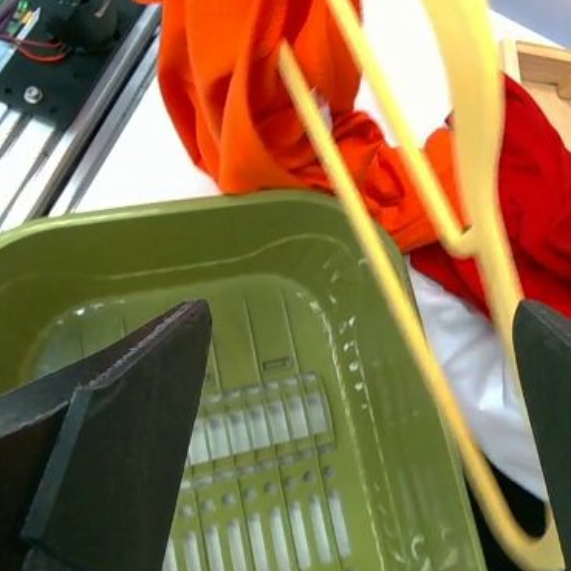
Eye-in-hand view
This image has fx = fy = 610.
[INFO] hand lateral shift for the t-shirt at (229, 14): 6.2 cm left
[INFO] end effector to the t-shirt at (229, 14) axial: 18.3 cm
